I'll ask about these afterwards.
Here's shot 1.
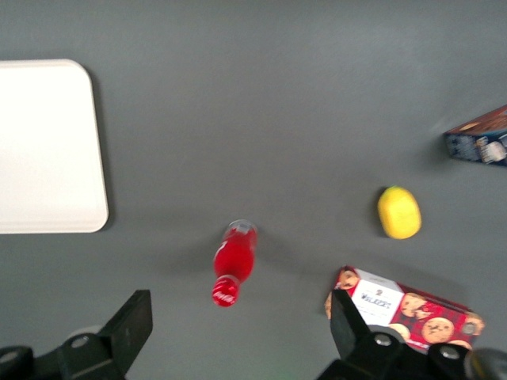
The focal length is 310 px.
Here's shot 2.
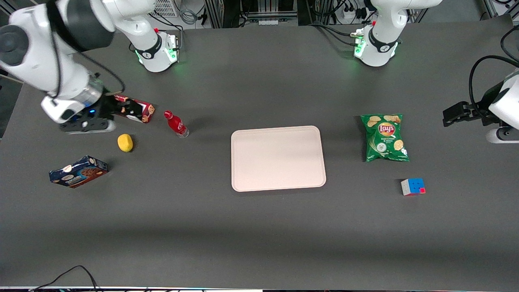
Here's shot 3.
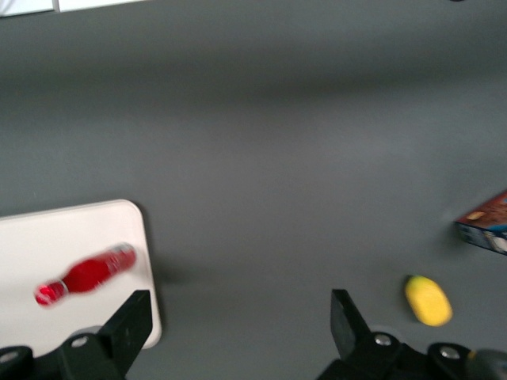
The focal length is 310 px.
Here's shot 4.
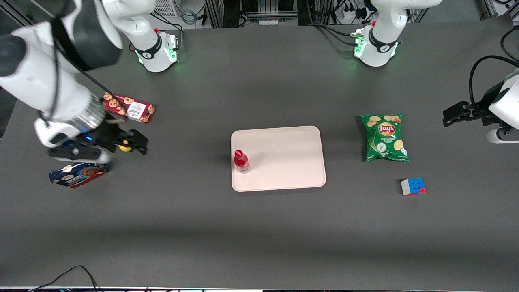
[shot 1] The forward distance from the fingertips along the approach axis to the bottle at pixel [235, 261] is 214 mm.
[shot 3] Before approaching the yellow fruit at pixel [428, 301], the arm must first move 280 mm right and 164 mm down.
